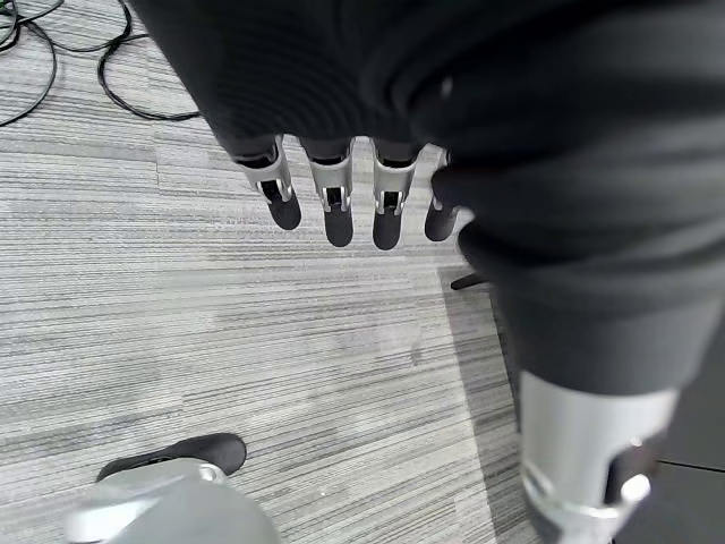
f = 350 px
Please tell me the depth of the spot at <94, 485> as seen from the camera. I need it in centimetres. 45.9 cm.
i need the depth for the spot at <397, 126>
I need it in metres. 0.084 m.
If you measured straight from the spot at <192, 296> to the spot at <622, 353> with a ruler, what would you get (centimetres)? 60.8 cm.
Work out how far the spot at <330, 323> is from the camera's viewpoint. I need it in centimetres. 66.1 cm.
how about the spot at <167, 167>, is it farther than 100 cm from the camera No.
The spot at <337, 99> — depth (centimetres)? 7.5 cm.
